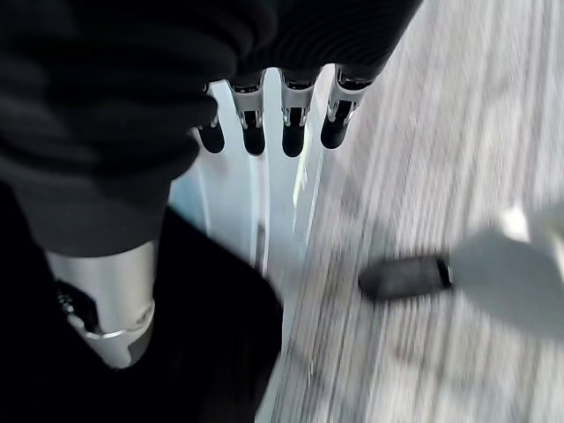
deeper object, the surface at column 301, row 66 vs the surface at column 23, row 183 = surface at column 301, row 66
the surface at column 64, row 281 to the surface at column 23, row 183 dist (inches) = 0.9
the surface at column 95, row 287 z distance from camera (inches) = 2.5
